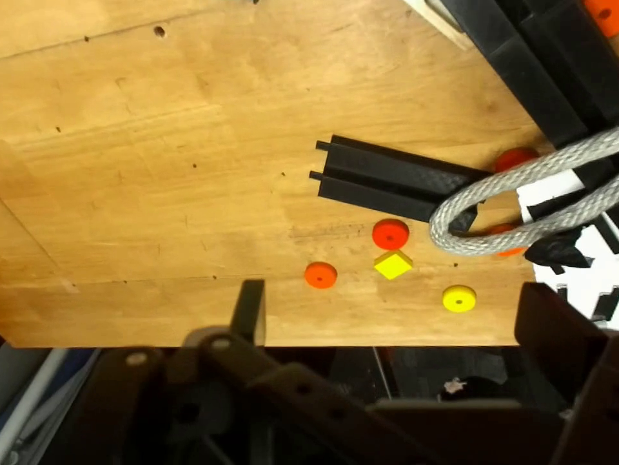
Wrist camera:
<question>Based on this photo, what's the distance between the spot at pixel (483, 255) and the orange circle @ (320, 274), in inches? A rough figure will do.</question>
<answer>About 7 in.</answer>
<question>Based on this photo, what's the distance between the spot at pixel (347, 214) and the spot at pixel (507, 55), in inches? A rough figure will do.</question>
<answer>About 9 in.</answer>
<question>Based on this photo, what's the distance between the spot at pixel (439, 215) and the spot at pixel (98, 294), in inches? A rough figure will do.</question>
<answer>About 20 in.</answer>
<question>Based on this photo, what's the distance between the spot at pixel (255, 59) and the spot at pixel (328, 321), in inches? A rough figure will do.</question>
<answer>About 14 in.</answer>
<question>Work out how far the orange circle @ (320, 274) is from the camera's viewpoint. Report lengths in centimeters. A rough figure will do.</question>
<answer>About 55 cm.</answer>
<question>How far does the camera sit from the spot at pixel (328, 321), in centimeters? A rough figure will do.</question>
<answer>About 62 cm.</answer>
